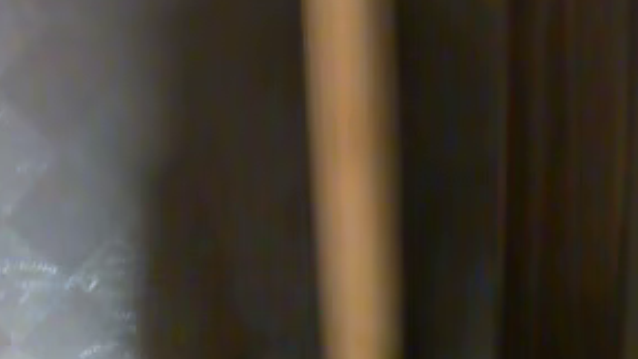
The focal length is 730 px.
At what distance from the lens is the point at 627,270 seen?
8.9cm

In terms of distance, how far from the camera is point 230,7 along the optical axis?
0.090 meters

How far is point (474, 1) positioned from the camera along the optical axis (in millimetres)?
89

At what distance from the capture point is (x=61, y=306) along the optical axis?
0.320 ft

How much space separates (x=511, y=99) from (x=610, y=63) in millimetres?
12

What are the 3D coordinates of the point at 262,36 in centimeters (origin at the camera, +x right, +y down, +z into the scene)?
(-0.7, -1.8, 9.0)

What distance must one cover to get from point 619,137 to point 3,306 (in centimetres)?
8.3

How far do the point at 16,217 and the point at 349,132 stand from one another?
0.046m

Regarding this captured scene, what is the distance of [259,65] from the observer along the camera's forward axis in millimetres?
91

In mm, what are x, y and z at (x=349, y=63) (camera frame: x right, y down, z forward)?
(4, -14, 86)

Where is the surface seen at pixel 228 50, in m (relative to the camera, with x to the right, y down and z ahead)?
(-0.011, -0.016, 0.090)

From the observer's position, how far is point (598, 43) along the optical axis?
86mm

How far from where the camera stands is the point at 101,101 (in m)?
0.093

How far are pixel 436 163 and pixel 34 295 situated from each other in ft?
0.184

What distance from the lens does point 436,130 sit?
3.60 inches

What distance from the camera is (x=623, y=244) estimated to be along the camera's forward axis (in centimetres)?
8.9

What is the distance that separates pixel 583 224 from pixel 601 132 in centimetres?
1.2
